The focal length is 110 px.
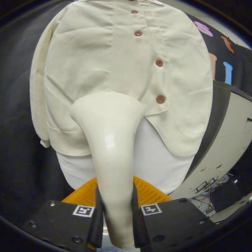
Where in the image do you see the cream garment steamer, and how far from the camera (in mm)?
(110, 140), 111 mm

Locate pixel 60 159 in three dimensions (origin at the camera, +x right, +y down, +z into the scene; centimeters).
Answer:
(-15.2, 8.8, 22.6)

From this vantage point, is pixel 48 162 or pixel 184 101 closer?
pixel 184 101

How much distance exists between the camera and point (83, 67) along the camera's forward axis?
0.162m

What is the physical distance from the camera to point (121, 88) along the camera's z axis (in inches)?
7.18

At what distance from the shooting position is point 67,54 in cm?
14.7

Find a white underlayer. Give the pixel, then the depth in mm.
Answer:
(157, 161), 240 mm

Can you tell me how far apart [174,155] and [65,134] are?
0.782ft

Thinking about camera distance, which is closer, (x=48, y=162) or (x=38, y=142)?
(x=38, y=142)

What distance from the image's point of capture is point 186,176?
0.354m

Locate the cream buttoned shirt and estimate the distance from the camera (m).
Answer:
(108,63), 0.164 m

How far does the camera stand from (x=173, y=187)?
28.2 cm

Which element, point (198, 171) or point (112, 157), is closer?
point (112, 157)

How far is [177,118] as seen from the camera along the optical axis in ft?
0.695

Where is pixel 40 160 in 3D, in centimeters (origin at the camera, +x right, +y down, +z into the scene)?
(-35.0, 15.9, 35.8)

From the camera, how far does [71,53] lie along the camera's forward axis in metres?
0.147

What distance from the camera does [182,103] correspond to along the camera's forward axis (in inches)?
7.98

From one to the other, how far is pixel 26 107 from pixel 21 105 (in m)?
0.025

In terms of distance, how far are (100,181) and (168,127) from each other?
169 mm

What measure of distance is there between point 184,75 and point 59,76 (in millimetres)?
235
